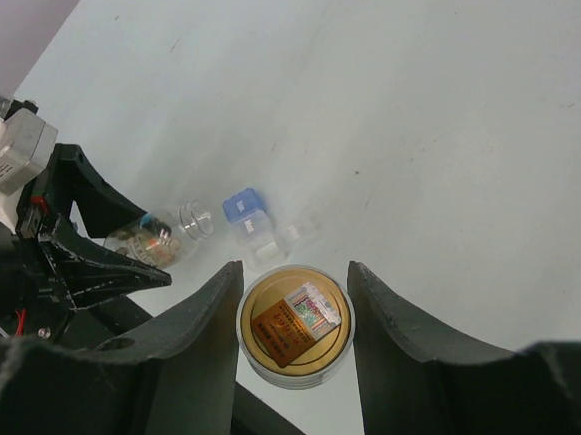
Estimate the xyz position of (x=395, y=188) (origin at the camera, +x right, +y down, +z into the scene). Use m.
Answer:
(0.105, -0.029, 0.389)

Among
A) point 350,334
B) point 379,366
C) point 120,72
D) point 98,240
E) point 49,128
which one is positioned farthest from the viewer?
point 120,72

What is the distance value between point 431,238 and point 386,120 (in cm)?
13.6

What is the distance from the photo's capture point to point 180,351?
0.069m

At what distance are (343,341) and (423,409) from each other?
0.219 feet

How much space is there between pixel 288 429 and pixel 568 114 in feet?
1.287

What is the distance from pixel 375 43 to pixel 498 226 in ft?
0.806

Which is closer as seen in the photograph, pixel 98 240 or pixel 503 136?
pixel 503 136

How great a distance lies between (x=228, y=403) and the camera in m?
0.113

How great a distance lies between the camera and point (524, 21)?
39.4 cm

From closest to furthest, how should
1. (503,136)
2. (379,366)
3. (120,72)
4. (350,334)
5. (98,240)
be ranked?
(379,366) < (350,334) < (503,136) < (98,240) < (120,72)

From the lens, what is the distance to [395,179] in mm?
392

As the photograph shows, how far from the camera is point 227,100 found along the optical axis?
491 mm

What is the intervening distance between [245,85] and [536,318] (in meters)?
0.399

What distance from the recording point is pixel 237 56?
50.7 centimetres

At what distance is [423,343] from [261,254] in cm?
35.0

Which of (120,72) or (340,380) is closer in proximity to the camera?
(340,380)

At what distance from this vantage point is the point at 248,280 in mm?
413

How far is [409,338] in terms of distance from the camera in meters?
0.076

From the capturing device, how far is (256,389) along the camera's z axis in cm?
37.8

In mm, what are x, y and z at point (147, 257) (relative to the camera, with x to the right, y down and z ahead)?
(-124, 35, 341)

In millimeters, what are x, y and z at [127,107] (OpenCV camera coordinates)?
(-225, -152, 545)
